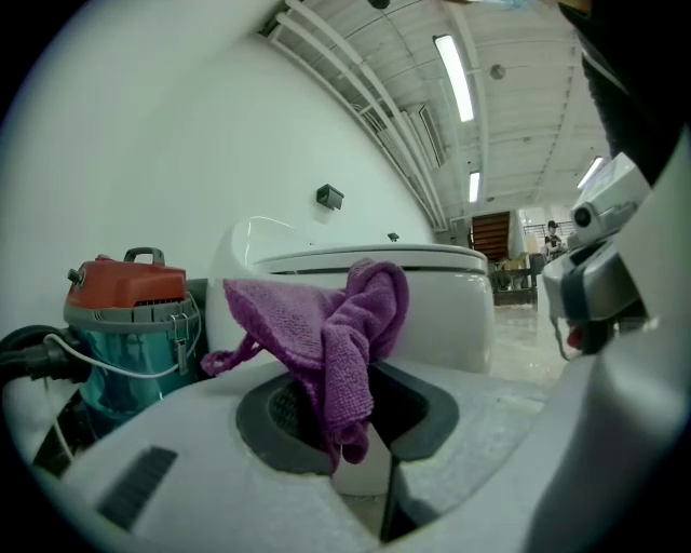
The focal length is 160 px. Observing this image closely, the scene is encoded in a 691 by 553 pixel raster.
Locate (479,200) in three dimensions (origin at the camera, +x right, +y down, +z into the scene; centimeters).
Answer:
(344.9, -190.2, 330.6)

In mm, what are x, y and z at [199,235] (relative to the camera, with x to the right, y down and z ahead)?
(-593, -153, 518)

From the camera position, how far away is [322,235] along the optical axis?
42.49 inches

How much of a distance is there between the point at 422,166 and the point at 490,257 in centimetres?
417.3

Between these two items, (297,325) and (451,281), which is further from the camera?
(451,281)

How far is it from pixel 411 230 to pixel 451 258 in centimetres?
301.4

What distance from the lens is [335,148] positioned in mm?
1250

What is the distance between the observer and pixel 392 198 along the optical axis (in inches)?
86.41

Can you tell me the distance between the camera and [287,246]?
50.1 cm

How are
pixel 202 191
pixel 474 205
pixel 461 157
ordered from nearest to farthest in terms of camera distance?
pixel 202 191, pixel 461 157, pixel 474 205

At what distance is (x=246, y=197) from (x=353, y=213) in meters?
0.910

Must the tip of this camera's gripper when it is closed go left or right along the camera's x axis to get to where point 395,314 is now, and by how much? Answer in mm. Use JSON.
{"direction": "right", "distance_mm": 22}

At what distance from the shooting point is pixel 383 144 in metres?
2.023

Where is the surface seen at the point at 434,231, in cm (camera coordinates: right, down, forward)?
(303.1, -145.2, 511.5)

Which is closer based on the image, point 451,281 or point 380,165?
point 451,281

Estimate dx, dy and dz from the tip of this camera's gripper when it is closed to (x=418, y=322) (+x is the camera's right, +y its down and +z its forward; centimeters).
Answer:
(5.1, -1.3, 1.5)

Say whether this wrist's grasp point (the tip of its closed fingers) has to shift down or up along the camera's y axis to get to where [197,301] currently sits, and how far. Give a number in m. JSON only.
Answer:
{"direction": "down", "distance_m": 0.037}

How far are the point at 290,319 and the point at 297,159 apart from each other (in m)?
1.192

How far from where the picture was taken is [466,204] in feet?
11.931

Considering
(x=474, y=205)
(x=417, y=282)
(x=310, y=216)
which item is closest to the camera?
(x=417, y=282)

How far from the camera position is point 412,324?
0.124 meters

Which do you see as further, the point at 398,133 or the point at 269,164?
the point at 398,133

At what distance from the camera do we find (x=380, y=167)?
78.53 inches

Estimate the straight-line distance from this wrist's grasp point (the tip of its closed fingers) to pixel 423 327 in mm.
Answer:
58

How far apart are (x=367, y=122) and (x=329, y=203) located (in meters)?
1.706

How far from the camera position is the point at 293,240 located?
0.531 meters

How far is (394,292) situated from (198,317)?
46.4cm
